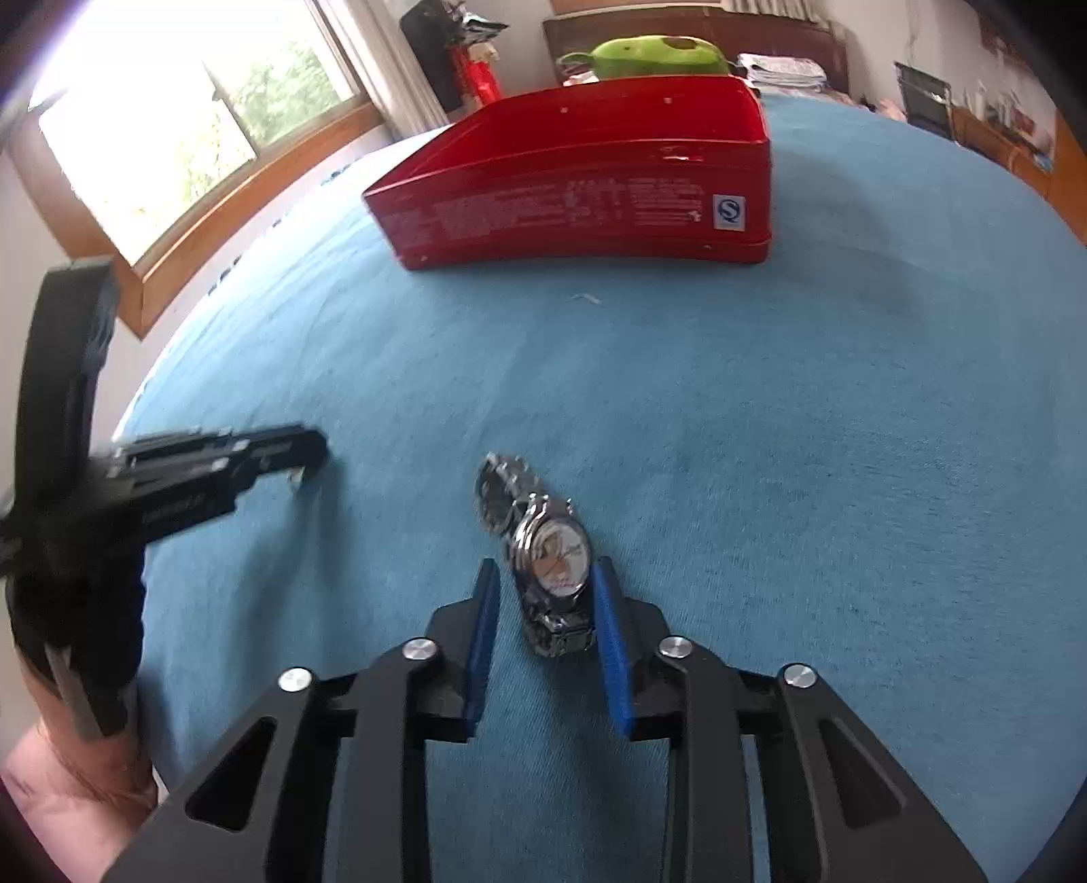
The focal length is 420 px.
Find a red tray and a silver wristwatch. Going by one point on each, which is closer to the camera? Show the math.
Red tray: at (647, 164), depth ≈ 15.2 cm
Silver wristwatch: at (549, 553), depth ≈ 11.2 cm
Depths: 11.2 < 15.2
Answer: silver wristwatch
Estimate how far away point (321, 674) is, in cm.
13.5
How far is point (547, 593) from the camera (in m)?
0.108
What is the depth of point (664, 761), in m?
0.094
